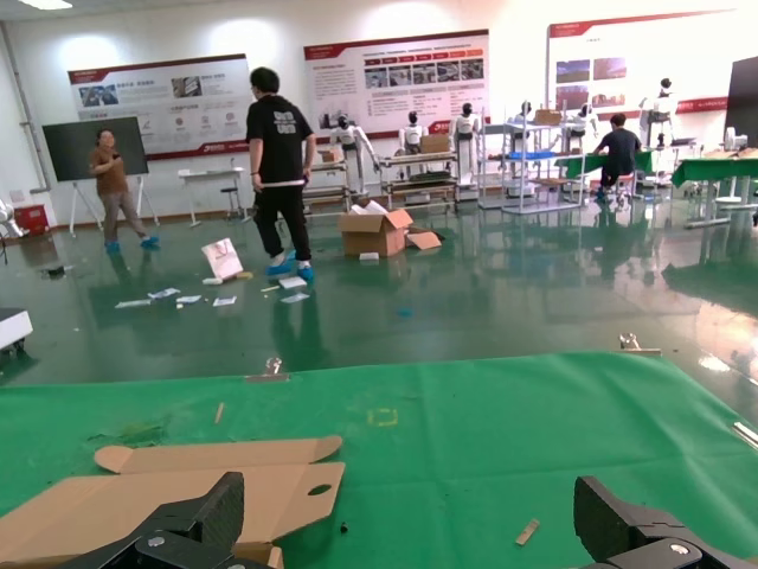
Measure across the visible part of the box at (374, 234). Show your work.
Physical size ≈ 60.7 cm
Opposite edges: (342, 237), (404, 232)
Size in the image = √((404 − 342)² + (237 − 232)²) = 62 px
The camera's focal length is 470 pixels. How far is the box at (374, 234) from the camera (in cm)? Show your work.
Depth = focal length × physical size ÷ size in the image = 470 × 60.7 ÷ 62 = 460.1 cm
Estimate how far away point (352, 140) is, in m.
7.067
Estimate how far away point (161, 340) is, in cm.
304.6
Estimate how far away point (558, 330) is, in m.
2.820
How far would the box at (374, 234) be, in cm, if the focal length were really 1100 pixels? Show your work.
Depth = focal length × physical size ÷ size in the image = 1100 × 60.7 ÷ 62 = 1076.9 cm
